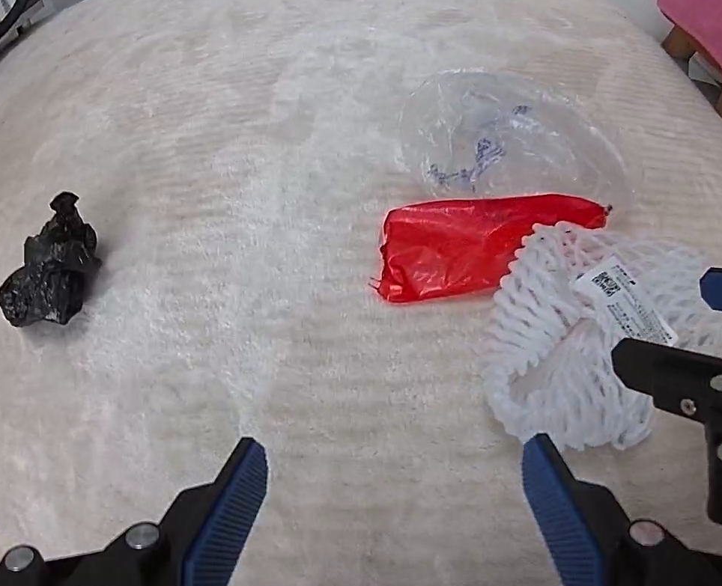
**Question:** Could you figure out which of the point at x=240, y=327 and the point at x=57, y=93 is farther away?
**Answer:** The point at x=57, y=93 is the more distant one.

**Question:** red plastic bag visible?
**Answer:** Yes

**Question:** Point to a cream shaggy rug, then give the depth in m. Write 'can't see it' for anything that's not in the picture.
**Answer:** x=257, y=90, 0.432 m

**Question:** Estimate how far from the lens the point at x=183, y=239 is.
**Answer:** Its depth is about 0.323 m.

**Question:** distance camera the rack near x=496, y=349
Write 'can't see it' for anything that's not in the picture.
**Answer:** can't see it

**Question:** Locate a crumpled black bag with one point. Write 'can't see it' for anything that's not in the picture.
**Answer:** x=51, y=274

